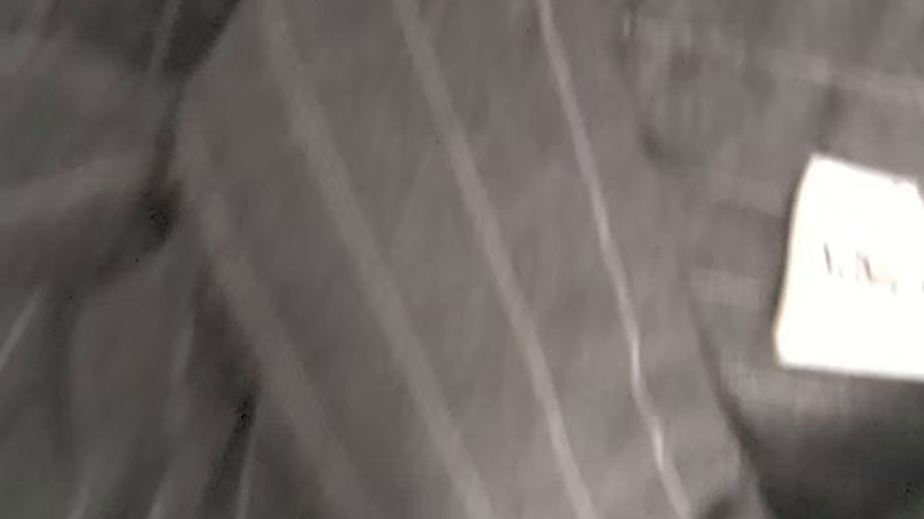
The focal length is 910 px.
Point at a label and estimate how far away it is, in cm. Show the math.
Position in the image: (904, 271)
Endpoints: (880, 379), (923, 183)
Apparent span = √((923 − 880)² + (379 − 183)²) = 201 px
Actual span ≈ 2.5 cm
Distance = focal length × actual span / apparent span = 910 × 2.5 / 201 = 11.3 cm
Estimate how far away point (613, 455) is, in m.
0.109
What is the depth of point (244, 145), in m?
0.097
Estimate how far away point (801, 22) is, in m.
0.102
